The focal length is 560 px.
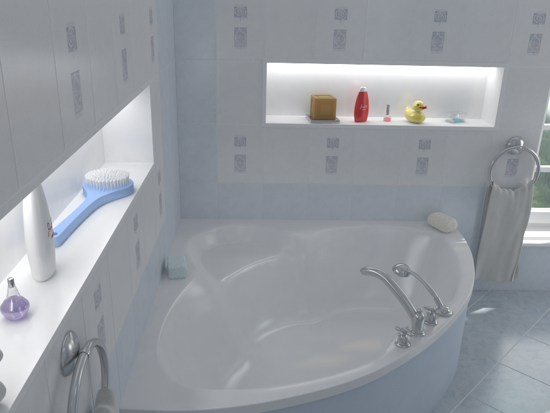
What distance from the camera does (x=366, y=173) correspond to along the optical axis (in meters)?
3.13

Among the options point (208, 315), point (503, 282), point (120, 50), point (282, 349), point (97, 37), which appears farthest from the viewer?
point (503, 282)

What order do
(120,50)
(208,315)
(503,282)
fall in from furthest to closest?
1. (503,282)
2. (208,315)
3. (120,50)

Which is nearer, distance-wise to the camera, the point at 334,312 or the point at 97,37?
the point at 97,37

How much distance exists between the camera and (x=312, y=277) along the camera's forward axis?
3033 mm

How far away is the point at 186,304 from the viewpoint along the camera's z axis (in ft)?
7.92

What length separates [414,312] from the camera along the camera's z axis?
2.16 m

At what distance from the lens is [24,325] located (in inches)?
46.5

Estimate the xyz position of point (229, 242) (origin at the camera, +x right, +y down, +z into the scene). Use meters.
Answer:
(-0.25, 0.20, 3.11)

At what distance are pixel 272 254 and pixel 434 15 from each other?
4.85 ft

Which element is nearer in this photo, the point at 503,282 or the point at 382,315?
the point at 382,315

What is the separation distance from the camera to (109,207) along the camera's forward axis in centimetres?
182

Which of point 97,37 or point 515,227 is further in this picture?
point 515,227

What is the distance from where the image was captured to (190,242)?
2924 mm

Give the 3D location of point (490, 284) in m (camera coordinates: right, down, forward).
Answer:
(1.31, 0.47, 3.41)

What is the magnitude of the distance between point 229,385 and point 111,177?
1.12 metres

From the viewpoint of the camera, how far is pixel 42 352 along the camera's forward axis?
1.10 m

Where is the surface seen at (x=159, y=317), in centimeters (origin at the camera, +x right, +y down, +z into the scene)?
(-46, 44, 224)

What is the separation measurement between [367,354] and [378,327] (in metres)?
0.26

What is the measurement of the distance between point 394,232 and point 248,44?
1307mm

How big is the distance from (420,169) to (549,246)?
0.92m

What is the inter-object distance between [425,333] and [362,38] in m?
1.52

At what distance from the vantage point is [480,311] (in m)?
3.19
